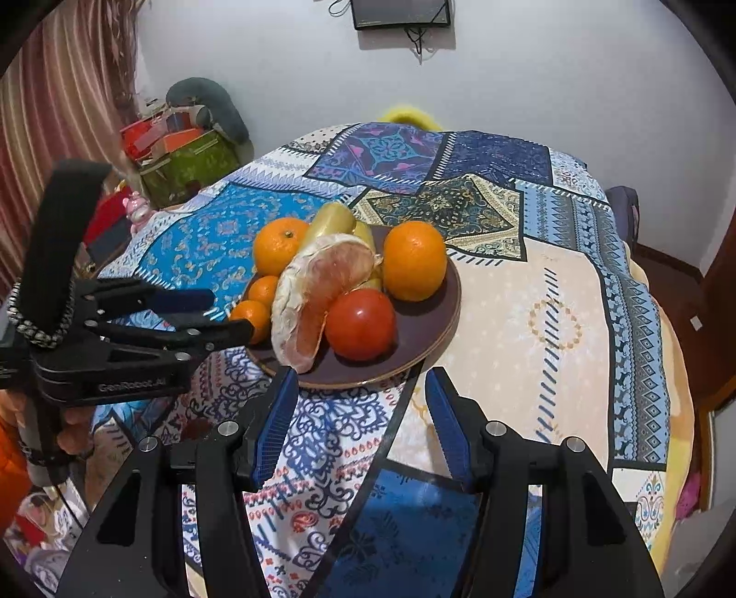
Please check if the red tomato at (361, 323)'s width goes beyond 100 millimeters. No
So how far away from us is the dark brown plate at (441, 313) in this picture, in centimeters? 21.0 centimeters
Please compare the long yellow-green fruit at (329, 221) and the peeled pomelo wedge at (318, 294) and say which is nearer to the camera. The peeled pomelo wedge
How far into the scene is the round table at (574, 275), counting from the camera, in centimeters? 23.2 centimeters
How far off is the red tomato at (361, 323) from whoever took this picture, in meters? 0.181 meters
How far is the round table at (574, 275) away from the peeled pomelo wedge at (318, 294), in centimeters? 25.5 centimeters
